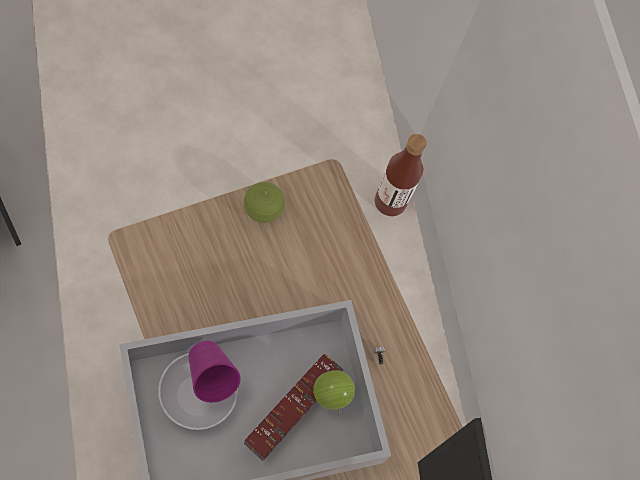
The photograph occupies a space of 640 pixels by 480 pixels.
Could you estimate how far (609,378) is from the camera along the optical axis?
5.960ft

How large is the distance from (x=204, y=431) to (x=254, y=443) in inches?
3.56

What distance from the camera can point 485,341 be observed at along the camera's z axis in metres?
2.478

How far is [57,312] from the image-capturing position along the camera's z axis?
2.555 metres

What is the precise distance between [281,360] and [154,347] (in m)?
0.214

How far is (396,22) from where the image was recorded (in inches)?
118.83

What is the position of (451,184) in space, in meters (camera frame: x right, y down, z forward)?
(0.348, -0.147, 2.587)

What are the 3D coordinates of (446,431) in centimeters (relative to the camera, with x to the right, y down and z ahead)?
(21.0, 31.8, 162.4)

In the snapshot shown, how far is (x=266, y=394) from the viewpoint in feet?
5.279

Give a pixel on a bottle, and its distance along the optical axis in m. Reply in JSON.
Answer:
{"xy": [401, 177], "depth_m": 1.624}

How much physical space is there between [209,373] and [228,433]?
4.06 inches

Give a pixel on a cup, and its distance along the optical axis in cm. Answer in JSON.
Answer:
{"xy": [215, 377], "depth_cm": 156.0}

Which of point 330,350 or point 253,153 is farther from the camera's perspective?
point 253,153

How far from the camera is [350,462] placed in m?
1.512

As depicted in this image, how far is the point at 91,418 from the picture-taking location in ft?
5.136

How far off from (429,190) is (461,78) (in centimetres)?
46.3

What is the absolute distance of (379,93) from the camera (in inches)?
72.94

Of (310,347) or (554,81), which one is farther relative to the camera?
(554,81)
